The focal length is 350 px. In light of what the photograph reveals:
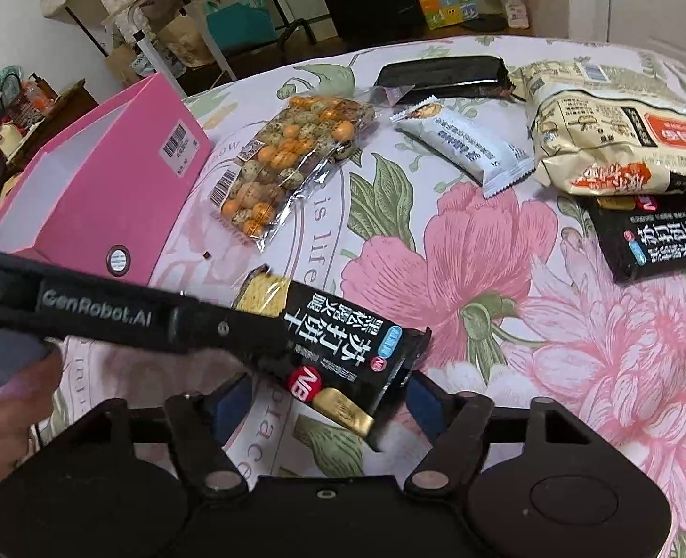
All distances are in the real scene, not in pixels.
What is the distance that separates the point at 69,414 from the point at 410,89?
1.306ft

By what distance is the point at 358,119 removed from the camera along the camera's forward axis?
238 mm

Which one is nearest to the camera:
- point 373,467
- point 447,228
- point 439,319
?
point 373,467

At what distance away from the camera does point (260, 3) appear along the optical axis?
1108mm

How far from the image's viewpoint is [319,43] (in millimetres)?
1393

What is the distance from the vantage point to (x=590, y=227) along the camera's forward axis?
0.17 metres

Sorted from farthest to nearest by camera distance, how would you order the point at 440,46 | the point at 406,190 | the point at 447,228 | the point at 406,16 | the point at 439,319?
the point at 406,16 > the point at 440,46 > the point at 406,190 > the point at 447,228 > the point at 439,319

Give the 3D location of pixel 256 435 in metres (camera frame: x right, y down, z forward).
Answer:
(-0.045, 0.082, 0.168)

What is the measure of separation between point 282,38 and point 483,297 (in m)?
1.43

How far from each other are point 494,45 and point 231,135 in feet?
1.00

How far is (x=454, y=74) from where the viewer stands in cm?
24.7

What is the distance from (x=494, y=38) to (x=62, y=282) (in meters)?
0.45

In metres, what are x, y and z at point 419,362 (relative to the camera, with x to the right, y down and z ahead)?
(0.036, 0.038, 0.156)

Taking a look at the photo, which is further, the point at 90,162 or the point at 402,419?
the point at 90,162

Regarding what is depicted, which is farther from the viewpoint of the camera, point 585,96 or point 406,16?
point 406,16

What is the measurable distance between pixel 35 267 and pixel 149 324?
0.126ft

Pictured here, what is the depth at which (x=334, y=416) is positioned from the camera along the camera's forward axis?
143 millimetres

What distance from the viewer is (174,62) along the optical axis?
4.163 feet

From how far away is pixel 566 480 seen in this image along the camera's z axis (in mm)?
46

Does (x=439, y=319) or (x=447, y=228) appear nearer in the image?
(x=439, y=319)

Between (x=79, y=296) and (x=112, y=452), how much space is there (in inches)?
1.77

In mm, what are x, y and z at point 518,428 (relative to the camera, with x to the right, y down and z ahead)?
(47, 39, 78)

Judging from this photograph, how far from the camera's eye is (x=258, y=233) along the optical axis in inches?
9.35
